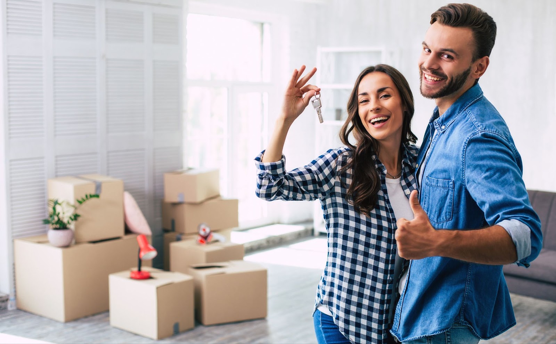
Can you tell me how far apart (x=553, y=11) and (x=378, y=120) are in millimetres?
4535

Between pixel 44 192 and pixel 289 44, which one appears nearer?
pixel 44 192

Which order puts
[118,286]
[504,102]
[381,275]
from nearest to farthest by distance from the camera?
[381,275]
[118,286]
[504,102]

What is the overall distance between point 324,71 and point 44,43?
11.0ft

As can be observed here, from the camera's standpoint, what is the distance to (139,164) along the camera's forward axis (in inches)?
188

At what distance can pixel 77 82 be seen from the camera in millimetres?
4285

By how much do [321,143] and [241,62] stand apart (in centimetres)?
129

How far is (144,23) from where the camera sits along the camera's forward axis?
468 cm

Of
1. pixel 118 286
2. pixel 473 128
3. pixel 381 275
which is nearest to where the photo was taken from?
pixel 473 128

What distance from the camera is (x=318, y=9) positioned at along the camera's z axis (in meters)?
6.80

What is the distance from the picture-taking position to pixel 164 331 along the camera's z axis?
3.55 meters

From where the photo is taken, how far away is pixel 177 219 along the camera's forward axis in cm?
464

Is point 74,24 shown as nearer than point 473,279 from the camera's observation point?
No

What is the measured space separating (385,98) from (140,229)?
308 cm

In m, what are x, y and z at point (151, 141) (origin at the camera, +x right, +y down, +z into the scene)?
(-1.06, -0.26, 4.84)

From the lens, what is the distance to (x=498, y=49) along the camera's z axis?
18.4ft

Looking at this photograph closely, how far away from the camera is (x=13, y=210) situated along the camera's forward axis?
13.1 ft

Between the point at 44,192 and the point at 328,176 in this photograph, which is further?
the point at 44,192

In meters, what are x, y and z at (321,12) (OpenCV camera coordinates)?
(0.52, -1.88, 6.78)

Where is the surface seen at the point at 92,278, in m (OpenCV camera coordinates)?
(-1.28, 0.74, 3.98)

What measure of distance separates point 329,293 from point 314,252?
167 inches

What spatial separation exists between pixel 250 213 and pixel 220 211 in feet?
5.80

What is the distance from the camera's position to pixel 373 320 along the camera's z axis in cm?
154
